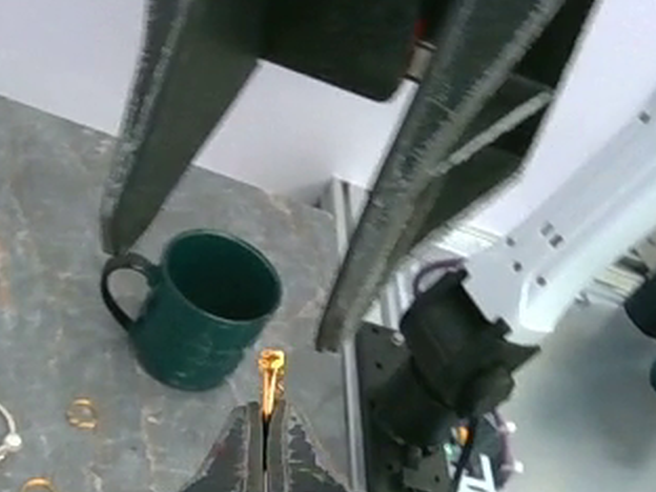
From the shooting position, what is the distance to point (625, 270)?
101.7 cm

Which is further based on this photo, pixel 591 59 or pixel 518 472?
pixel 591 59

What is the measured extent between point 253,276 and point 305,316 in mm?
120

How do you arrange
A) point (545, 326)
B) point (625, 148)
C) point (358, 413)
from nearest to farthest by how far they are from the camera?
point (625, 148) → point (545, 326) → point (358, 413)

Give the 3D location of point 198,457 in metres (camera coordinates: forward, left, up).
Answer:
(0.553, 0.089, -0.145)

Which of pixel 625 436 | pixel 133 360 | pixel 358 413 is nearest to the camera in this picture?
pixel 133 360

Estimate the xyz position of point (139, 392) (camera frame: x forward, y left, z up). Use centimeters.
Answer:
(56.8, 13.3, -10.3)

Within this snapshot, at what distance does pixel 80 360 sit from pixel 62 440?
0.228 ft

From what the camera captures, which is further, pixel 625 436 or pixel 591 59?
pixel 591 59

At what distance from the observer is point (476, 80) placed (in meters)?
0.158

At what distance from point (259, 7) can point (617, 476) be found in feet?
2.135

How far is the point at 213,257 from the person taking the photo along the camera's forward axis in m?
0.598

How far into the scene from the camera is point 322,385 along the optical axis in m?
0.646

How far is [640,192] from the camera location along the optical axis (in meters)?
0.494

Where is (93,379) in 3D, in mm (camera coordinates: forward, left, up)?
(557, 162, -93)

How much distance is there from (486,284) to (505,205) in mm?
397

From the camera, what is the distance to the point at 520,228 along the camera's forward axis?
541 millimetres

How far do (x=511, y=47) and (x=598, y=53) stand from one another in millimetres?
728

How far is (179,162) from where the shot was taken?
0.190m

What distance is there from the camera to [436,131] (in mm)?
159

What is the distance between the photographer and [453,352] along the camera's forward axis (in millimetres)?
557

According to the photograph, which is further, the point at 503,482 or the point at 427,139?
the point at 503,482

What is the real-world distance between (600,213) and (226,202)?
1.209 feet
